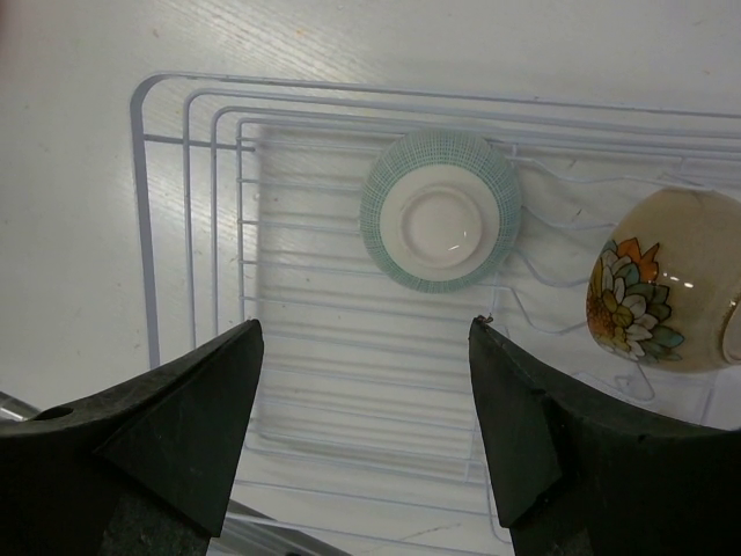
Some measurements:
What distance along the pointing axis separates the jaws from the flowered bowl seen at column 665, row 283?

6.6 centimeters

Would moving the gripper 3 centimeters in its pointing direction leave it still before the dish rack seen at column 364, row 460? (yes/no)

yes

lateral delta fingertips to the flowered bowl seen at column 665, row 283

15.2 centimeters to the right

